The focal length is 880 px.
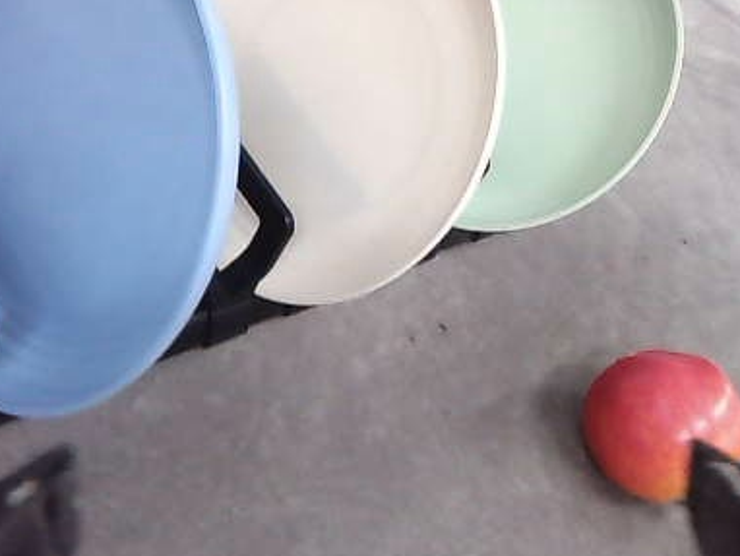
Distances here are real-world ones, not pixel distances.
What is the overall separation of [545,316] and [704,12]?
55.4cm

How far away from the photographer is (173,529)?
368 millimetres

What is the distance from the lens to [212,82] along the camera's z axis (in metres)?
0.279

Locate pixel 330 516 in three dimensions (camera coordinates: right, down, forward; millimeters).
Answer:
(-18, 107, 399)

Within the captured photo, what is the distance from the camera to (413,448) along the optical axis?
439mm

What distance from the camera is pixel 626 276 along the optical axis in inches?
23.59

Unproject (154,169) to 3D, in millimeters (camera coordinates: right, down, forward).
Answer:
(-76, -38, 310)

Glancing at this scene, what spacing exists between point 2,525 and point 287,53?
370 millimetres

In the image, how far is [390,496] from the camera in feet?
1.369

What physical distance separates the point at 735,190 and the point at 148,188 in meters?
0.567

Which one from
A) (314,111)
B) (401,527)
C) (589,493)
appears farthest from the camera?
(589,493)

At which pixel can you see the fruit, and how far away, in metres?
(667, 421), 0.437 metres

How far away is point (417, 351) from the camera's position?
48.0 centimetres

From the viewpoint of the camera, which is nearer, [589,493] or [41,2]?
[41,2]

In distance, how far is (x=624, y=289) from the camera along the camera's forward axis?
591 millimetres

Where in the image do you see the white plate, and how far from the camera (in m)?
(359,86), 0.425 m

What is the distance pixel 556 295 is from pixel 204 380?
0.245 meters

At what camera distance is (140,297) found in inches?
12.24

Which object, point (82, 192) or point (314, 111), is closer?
point (82, 192)
